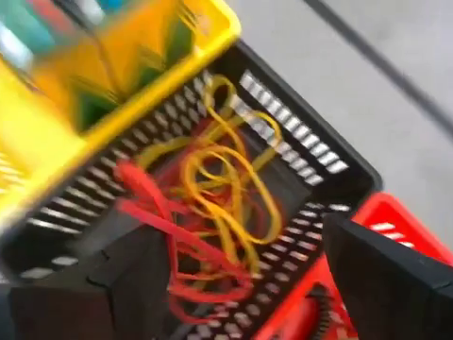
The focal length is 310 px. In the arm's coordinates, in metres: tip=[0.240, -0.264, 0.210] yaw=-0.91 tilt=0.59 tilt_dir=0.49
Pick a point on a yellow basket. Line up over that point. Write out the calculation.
Yellow basket: pixel (6, 146)
Going straight down, the gripper lands at: (231, 229)
Gap right in the image ≈ -0.136 m
Gap up in the image ≈ 0.047 m
Image right, in the arm's axes = (cos(yaw), sin(yaw)) = (cos(-0.91), sin(-0.91)) = (0.614, -0.790)
Image up, in the arm's axes = (-sin(yaw), cos(yaw)) = (0.790, 0.614)
Move = gap right × image right + gap up × image up = -0.136 × (0.614, -0.790) + 0.047 × (0.790, 0.614) = (-0.046, 0.136) m
Target = tip + move = (0.240, -0.264) + (-0.046, 0.136) = (0.194, -0.128) m
Length of the move = √((-0.046)² + 0.136²) = 0.144 m
Already lined up (within 0.02 m)? 0.144 ≥ 0.02, so no
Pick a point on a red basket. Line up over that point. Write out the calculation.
Red basket: pixel (383, 215)
Going straight down, the gripper lands at: (231, 229)
Gap right in the image ≈ 0.074 m
Gap up in the image ≈ 0.006 m
Image right, in the arm's axes = (cos(yaw), sin(yaw)) = (cos(-0.91), sin(-0.91)) = (0.614, -0.790)
Image up, in the arm's axes = (-sin(yaw), cos(yaw)) = (0.790, 0.614)
Move = gap right × image right + gap up × image up = 0.074 × (0.614, -0.790) + 0.006 × (0.790, 0.614) = (0.050, -0.055) m
Target = tip + move = (0.240, -0.264) + (0.050, -0.055) = (0.290, -0.319) m
Length of the move = √(0.050² + (-0.055)²) = 0.074 m
Already lined up (within 0.02 m)? 0.074 ≥ 0.02, so no
